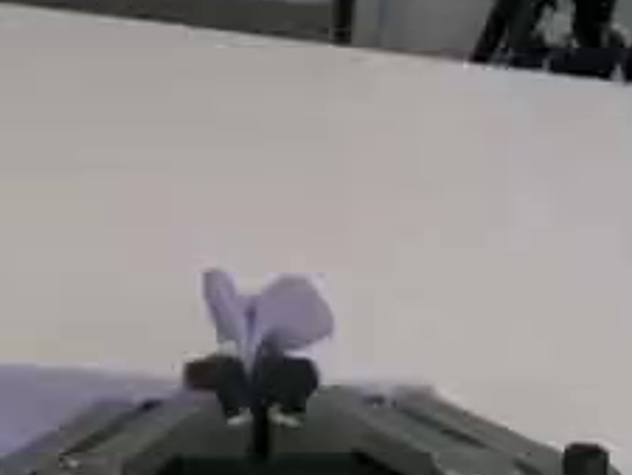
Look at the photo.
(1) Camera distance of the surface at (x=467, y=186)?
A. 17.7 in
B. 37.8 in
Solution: A.
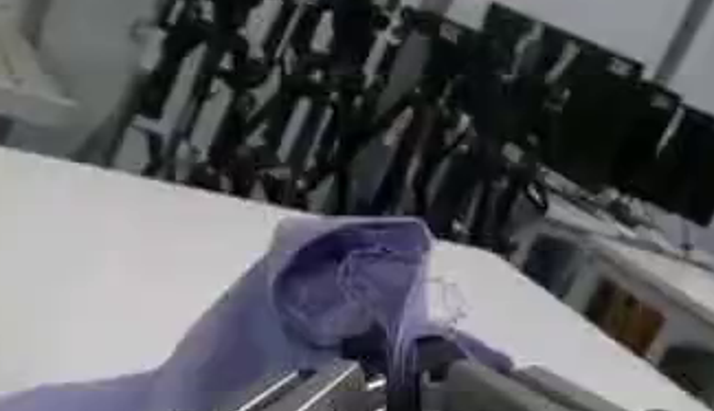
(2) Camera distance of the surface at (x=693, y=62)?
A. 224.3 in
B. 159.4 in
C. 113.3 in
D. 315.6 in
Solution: C.
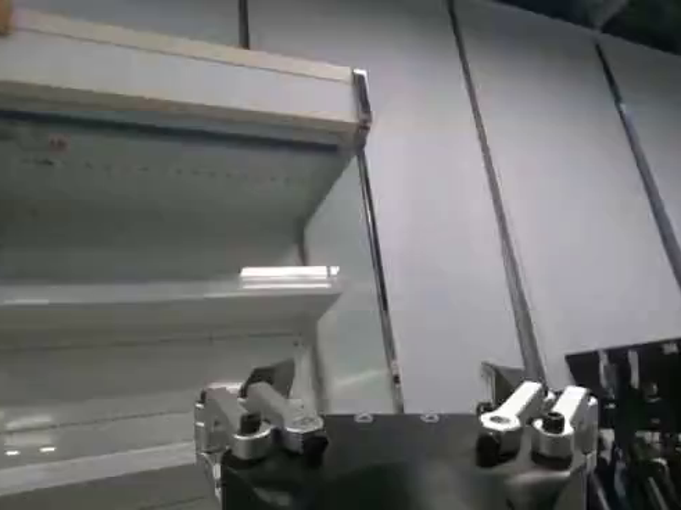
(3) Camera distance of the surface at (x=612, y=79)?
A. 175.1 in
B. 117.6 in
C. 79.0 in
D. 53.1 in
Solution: B.
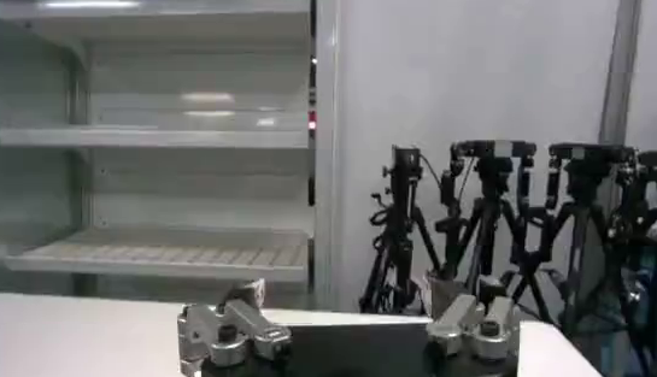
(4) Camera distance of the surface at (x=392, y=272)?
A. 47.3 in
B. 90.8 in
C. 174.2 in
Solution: A.
